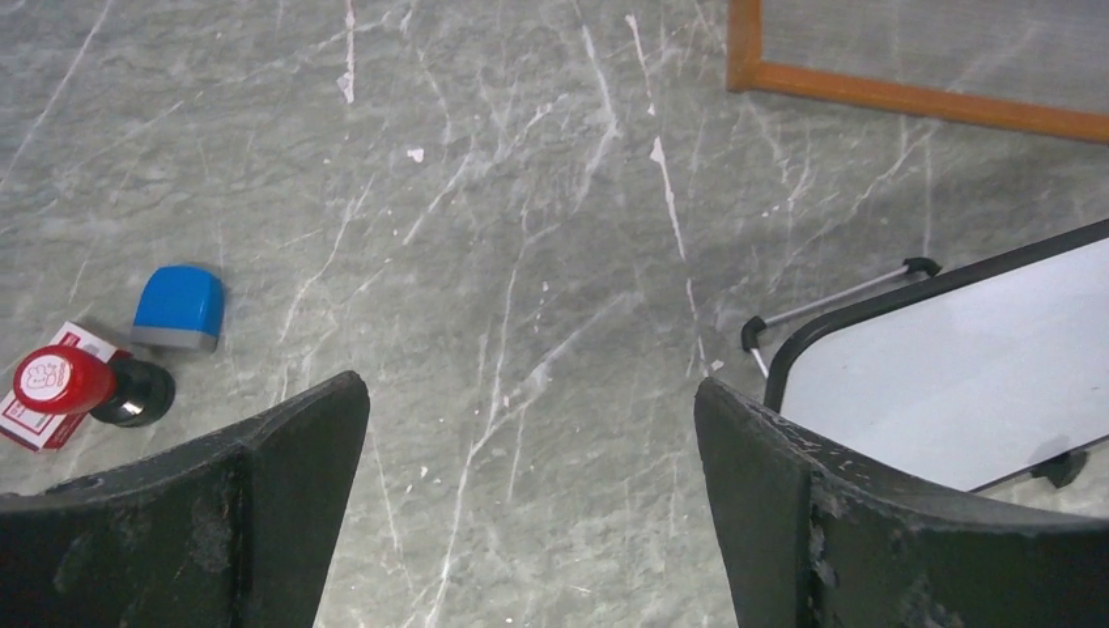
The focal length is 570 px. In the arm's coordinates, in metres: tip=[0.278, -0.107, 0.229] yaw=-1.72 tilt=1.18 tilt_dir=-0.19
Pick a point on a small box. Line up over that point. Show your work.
Small box: pixel (35, 431)
Where the gripper would land: (514, 444)
Offset right in the picture ≈ -0.282 m
Offset up in the picture ≈ 0.002 m
Picture right, in the arm's axes = (cos(yaw), sin(yaw)) = (cos(-1.72), sin(-1.72)) = (-0.149, -0.989)
Picture up, in the arm's axes = (-sin(yaw), cos(yaw)) = (0.989, -0.149)
Move = offset right × picture right + offset up × picture up = -0.282 × (-0.149, -0.989) + 0.002 × (0.989, -0.149) = (0.044, 0.279) m
New position = tip + move = (0.278, -0.107) + (0.044, 0.279) = (0.322, 0.172) m
Length of the move = √(0.044² + 0.279²) = 0.282 m
Lined up before moving (within 0.02 m)? 0.282 ≥ 0.02, so no
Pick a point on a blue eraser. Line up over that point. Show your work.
Blue eraser: pixel (178, 314)
Where the gripper would land: (514, 444)
Offset right in the picture ≈ -0.210 m
Offset up in the picture ≈ 0.074 m
Picture right, in the arm's axes = (cos(yaw), sin(yaw)) = (cos(-1.72), sin(-1.72)) = (-0.149, -0.989)
Picture up, in the arm's axes = (-sin(yaw), cos(yaw)) = (0.989, -0.149)
Move = offset right × picture right + offset up × picture up = -0.210 × (-0.149, -0.989) + 0.074 × (0.989, -0.149) = (0.104, 0.197) m
New position = tip + move = (0.278, -0.107) + (0.104, 0.197) = (0.382, 0.090) m
Length of the move = √(0.104² + 0.197²) = 0.223 m
Lined up before moving (within 0.02 m)? 0.223 ≥ 0.02, so no
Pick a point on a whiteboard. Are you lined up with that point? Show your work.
Whiteboard: pixel (956, 386)
Where the gripper would land: (514, 444)
Offset right in the picture ≈ 0.193 m
Offset up in the picture ≈ 0.018 m
Picture right, in the arm's axes = (cos(yaw), sin(yaw)) = (cos(-1.72), sin(-1.72)) = (-0.149, -0.989)
Picture up, in the arm's axes = (-sin(yaw), cos(yaw)) = (0.989, -0.149)
Move = offset right × picture right + offset up × picture up = 0.193 × (-0.149, -0.989) + 0.018 × (0.989, -0.149) = (-0.011, -0.194) m
New position = tip + move = (0.278, -0.107) + (-0.011, -0.194) = (0.267, -0.301) m
Length of the move = √((-0.011)² + (-0.194)²) = 0.194 m
Lined up (within 0.02 m)? 0.194 ≥ 0.02, so no
